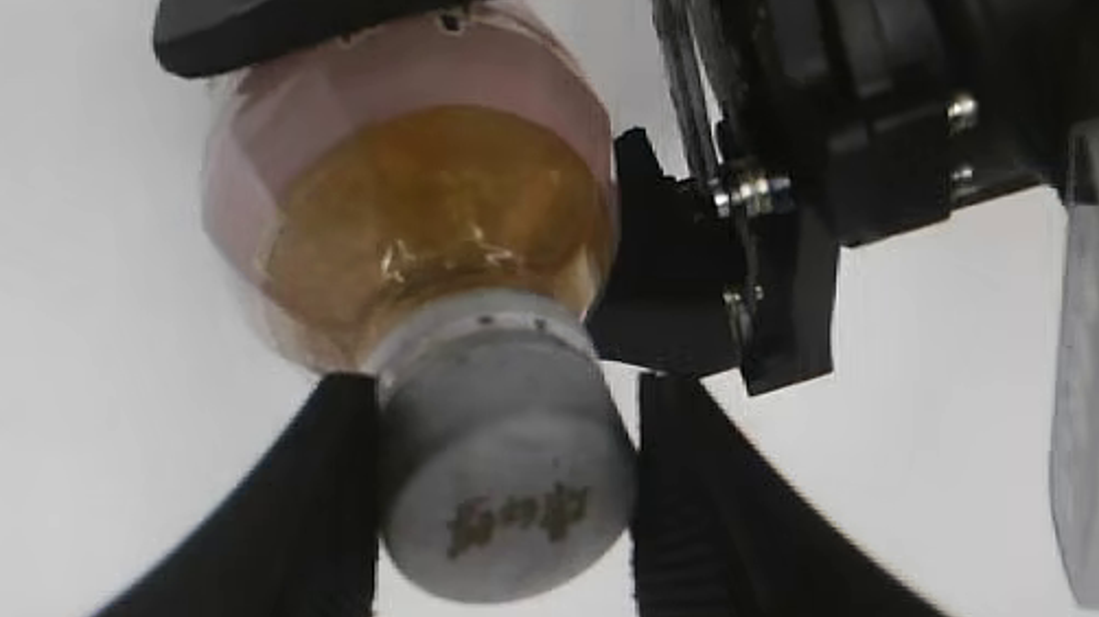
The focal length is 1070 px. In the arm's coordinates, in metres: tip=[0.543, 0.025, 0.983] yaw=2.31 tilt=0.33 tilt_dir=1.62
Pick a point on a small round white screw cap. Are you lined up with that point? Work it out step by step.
Small round white screw cap: pixel (498, 486)
Spot straight below the gripper: (511, 461)
Error right in the image ≈ -0.004 m
Error up in the image ≈ 0.008 m, after correcting for the viewing angle (in raw pixels, the point is below the landing spot)
Image right, in the arm's axes = (cos(yaw), sin(yaw)) = (cos(2.31), sin(2.31)) = (-0.674, 0.739)
Image up, in the arm's axes = (-sin(yaw), cos(yaw)) = (-0.739, -0.674)
Move = error right × image right + error up × image up = -0.004 × (-0.674, 0.739) + 0.008 × (-0.739, -0.674) = (-0.003, -0.008) m
Goal = tip + move = (0.543, 0.025) + (-0.003, -0.008) = (0.540, 0.017) m
Distance to move = √((-0.003)² + (-0.008)²) = 0.009 m
Lined up (within 0.02 m)? 0.009 < 0.02, so yes
